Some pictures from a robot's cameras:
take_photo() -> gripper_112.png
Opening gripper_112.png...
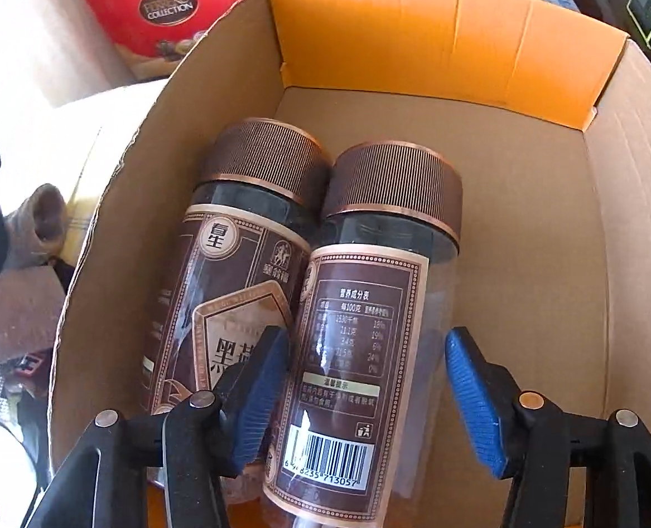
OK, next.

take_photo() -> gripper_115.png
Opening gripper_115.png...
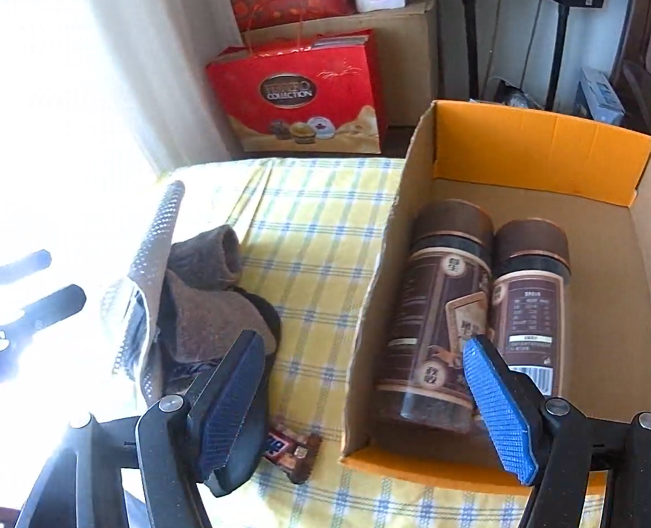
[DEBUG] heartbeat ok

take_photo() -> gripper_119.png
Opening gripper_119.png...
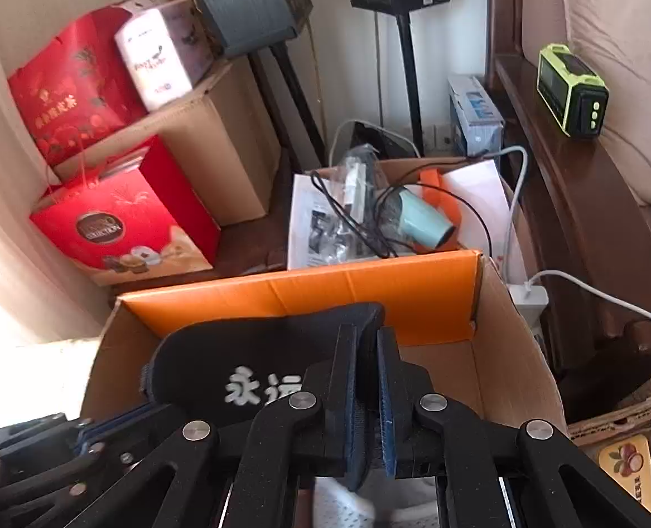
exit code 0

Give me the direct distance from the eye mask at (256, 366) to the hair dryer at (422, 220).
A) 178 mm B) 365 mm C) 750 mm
B)
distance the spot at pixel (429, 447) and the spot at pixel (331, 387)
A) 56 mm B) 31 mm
B)
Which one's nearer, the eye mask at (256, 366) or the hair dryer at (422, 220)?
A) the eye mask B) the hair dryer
A)
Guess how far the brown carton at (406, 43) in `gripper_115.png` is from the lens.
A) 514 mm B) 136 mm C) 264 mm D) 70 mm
A)
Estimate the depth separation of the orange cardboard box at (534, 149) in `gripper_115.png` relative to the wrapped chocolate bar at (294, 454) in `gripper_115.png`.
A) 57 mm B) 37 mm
A)
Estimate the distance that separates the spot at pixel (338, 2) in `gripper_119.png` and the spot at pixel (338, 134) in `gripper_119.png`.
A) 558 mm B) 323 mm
B)
